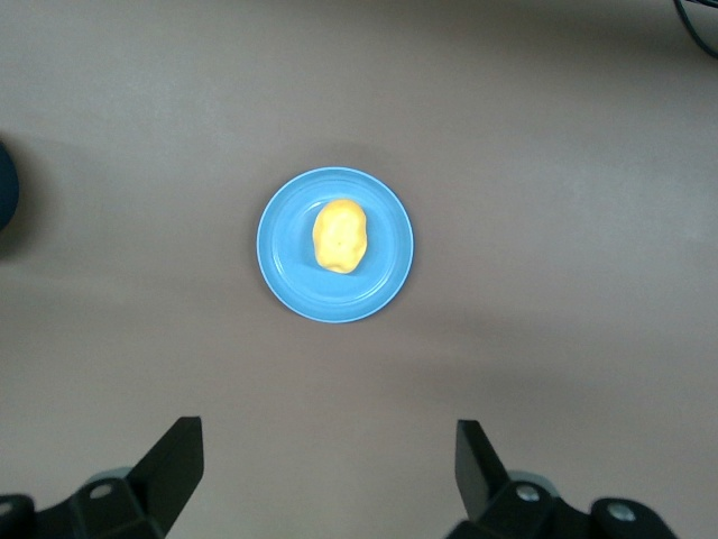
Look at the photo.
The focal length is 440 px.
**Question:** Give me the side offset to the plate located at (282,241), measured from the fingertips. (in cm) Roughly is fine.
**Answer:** About 9 cm to the left.

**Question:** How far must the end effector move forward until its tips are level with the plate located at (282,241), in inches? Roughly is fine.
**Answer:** Something like 16 in.

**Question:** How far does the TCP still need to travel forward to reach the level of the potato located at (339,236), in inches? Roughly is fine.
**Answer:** Estimated 14 in.

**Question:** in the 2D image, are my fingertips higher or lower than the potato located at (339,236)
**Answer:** The fingertips are lower in the 2D image.

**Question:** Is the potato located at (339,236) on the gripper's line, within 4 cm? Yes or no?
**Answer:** No

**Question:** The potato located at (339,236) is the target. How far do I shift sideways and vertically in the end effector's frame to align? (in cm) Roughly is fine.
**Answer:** Go 1 cm to the left and 6 cm up.

